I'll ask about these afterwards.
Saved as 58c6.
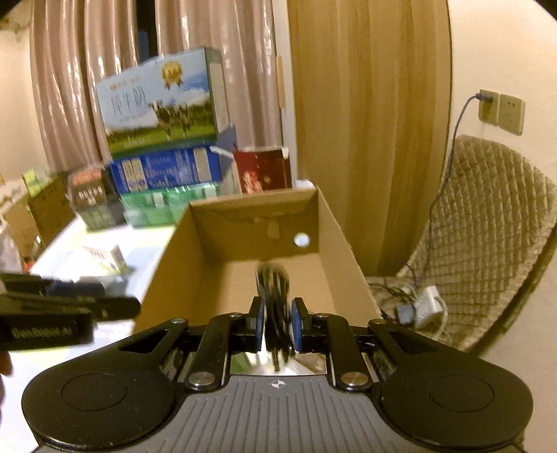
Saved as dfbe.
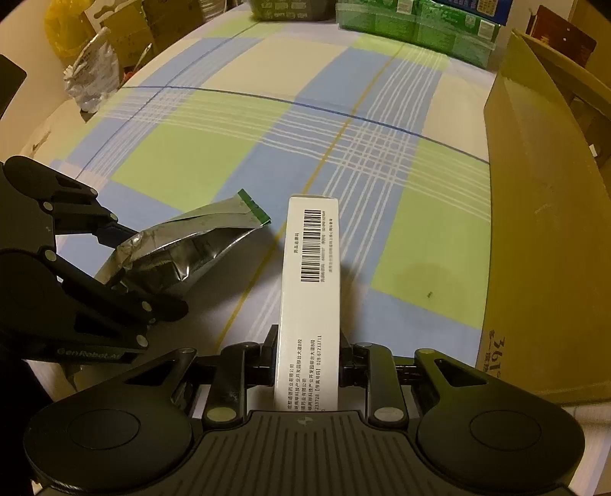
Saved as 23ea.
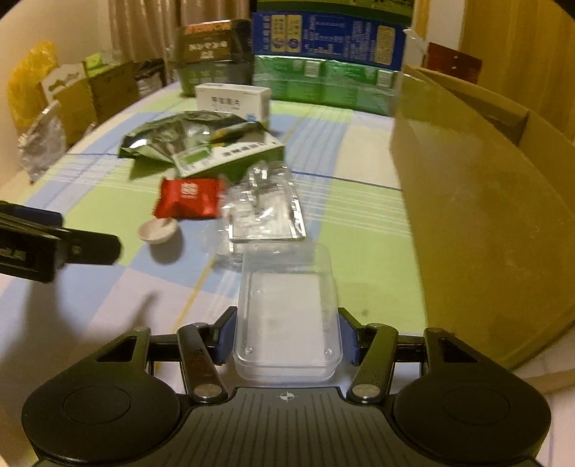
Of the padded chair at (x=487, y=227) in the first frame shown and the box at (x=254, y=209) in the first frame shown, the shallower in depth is the box.
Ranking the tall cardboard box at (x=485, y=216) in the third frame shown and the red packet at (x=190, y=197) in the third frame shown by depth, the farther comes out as the red packet.
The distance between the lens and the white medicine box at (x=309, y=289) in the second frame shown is 4.1 in.
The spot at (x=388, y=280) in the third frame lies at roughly 7.6 in from the camera.
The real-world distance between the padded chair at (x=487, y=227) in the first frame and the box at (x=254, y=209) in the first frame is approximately 21.2 in.
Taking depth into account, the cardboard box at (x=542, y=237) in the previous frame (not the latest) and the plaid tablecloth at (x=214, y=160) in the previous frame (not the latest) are 10.6 in apart.
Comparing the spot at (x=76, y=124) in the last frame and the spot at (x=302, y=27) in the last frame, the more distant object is the spot at (x=76, y=124) in the last frame.
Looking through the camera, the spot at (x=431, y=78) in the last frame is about 10.1 in away.
